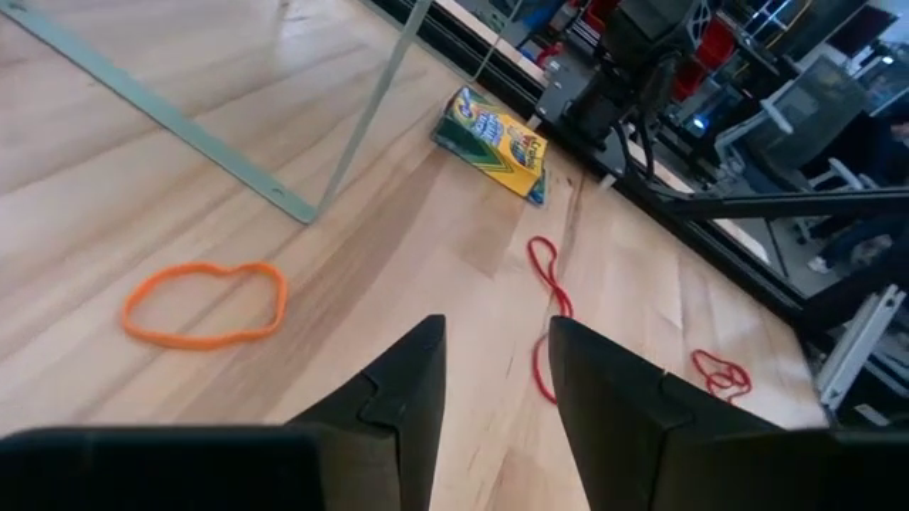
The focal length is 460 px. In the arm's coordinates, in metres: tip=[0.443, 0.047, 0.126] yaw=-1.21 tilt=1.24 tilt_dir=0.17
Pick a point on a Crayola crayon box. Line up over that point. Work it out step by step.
Crayola crayon box: pixel (477, 132)
Spot straight below the gripper: below the picture
Error right in the picture ≈ 0.050 m
Error up in the picture ≈ 0.296 m
Picture right, in the arm's axes = (cos(yaw), sin(yaw)) = (cos(-1.21), sin(-1.21)) = (0.353, -0.936)
Picture up, in the arm's axes = (-sin(yaw), cos(yaw)) = (0.936, 0.353)
Move = error right × picture right + error up × picture up = 0.050 × (0.353, -0.936) + 0.296 × (0.936, 0.353) = (0.295, 0.058) m
Target = tip + move = (0.443, 0.047) + (0.295, 0.058) = (0.738, 0.105) m
Length of the move = √(0.295² + 0.058²) = 0.301 m
Lined up before the move (within 0.02 m)? 0.301 ≥ 0.02, so no
